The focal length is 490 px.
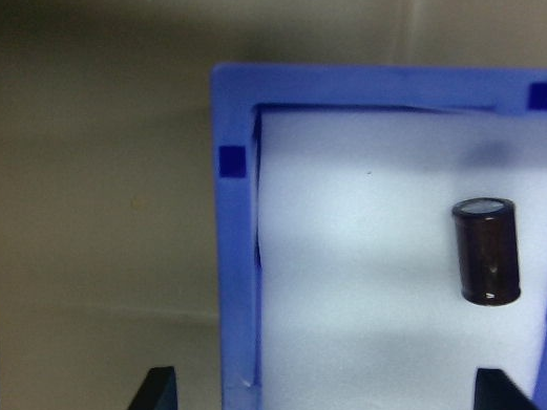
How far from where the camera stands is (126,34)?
0.28 metres

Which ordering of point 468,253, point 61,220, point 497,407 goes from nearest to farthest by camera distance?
1. point 497,407
2. point 468,253
3. point 61,220

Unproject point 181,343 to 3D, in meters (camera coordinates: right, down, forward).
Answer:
(-0.061, 0.091, 0.316)

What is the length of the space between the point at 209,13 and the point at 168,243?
0.451 feet

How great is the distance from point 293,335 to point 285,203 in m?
0.08

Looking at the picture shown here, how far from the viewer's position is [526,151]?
27.9 cm

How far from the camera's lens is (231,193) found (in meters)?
0.16

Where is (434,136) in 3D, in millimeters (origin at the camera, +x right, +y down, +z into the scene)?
(92, -39, 279)

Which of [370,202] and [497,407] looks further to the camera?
[370,202]

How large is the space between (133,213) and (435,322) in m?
0.20

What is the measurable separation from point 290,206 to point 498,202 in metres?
0.12

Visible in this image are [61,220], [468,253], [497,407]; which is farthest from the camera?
[61,220]

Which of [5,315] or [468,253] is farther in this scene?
[5,315]

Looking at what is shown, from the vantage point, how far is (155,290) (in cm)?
30.8

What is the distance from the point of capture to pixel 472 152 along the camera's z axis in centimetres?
27.9

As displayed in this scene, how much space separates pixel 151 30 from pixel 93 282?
0.16m

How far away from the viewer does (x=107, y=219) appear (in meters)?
0.30

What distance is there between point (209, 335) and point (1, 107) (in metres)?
0.18

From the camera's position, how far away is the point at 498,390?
122mm

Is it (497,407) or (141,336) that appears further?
(141,336)

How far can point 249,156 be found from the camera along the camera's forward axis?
15.6 centimetres

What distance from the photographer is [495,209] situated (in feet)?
0.85

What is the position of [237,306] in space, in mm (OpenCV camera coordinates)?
(-13, 36, 169)
